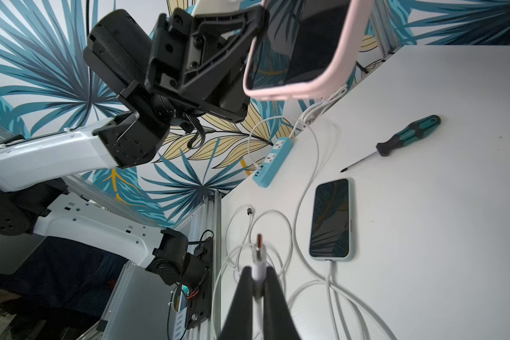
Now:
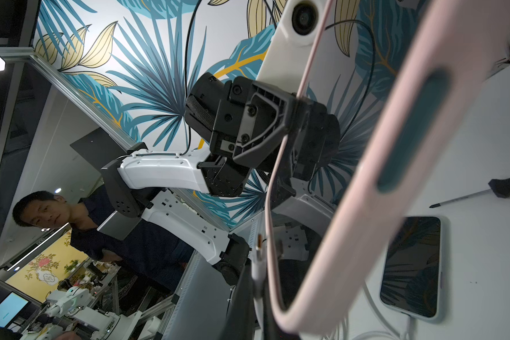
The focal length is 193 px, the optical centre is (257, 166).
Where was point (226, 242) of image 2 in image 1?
[160, 238]
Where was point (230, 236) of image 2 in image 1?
[163, 231]
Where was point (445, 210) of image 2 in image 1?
[351, 173]
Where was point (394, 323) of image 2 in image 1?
[320, 271]
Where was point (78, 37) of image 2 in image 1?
out of view
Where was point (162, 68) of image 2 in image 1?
[55, 41]
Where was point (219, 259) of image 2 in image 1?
[152, 257]
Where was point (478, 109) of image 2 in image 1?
[368, 94]
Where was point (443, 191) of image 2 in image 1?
[349, 158]
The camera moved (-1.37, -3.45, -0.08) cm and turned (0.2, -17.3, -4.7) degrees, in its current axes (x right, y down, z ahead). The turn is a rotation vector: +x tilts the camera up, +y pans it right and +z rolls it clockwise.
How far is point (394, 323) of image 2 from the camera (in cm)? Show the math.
Match in image 1: (320, 271)
Lens distortion: small, but non-square pixels can throw off triangulation
Depth by eye ≈ 27.4 cm
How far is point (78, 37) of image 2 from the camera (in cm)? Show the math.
Match in image 1: out of view, so can't triangulate
Depth by eye ≈ 59.0 cm
